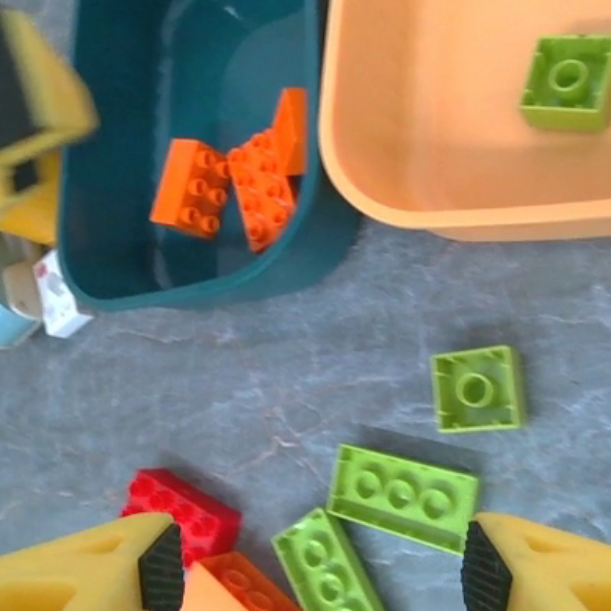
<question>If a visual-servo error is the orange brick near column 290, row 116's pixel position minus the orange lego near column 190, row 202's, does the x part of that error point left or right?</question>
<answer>Right</answer>
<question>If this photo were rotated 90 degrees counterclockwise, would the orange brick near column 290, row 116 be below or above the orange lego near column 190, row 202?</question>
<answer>Above</answer>
